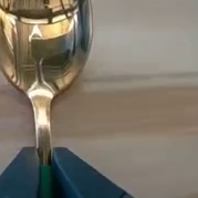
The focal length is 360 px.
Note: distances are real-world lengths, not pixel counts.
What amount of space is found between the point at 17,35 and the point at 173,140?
0.202 ft

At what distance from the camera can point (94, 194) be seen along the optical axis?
0.076 metres

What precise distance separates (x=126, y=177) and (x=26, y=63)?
48mm

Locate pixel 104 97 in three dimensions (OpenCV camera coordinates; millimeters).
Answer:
(1, 0, 128)

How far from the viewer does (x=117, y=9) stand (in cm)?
14.5

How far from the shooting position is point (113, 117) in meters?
0.125

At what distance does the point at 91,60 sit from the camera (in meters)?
0.133

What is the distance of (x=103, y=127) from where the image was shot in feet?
0.404

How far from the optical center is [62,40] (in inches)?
4.60

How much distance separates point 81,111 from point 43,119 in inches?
0.63

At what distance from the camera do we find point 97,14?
0.466 feet

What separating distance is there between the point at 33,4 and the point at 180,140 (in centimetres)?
6.6

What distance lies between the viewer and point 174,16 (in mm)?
148

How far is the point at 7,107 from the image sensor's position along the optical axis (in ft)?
0.390

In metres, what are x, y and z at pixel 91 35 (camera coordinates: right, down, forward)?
(-0.003, -0.021, 0.122)

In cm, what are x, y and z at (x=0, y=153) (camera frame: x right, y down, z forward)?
(-3.2, 1.8, 11.2)
